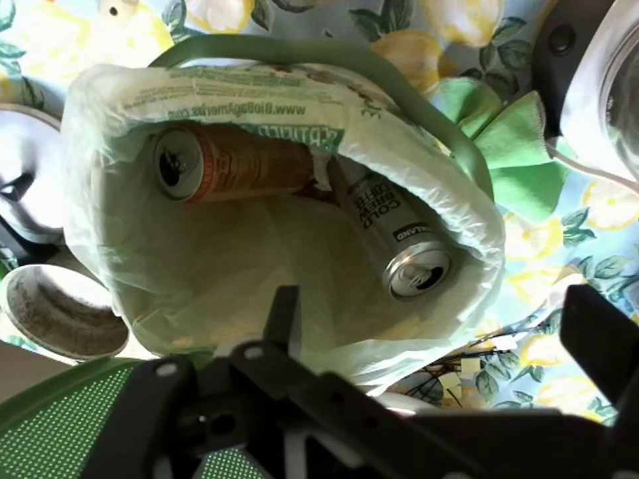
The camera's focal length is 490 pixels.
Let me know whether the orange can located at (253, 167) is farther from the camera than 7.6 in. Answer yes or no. yes
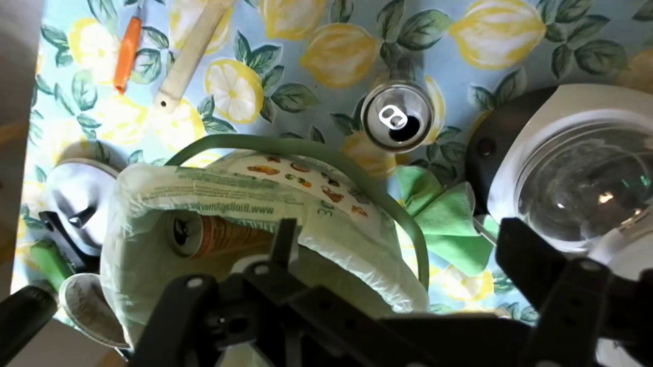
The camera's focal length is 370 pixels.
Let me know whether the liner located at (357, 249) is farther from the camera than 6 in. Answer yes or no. yes
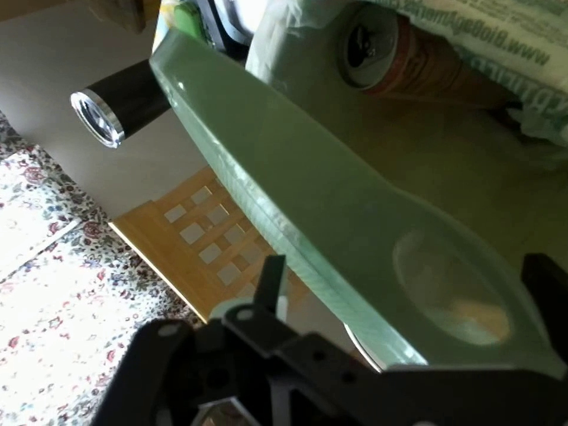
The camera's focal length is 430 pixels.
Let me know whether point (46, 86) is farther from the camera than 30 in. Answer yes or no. yes
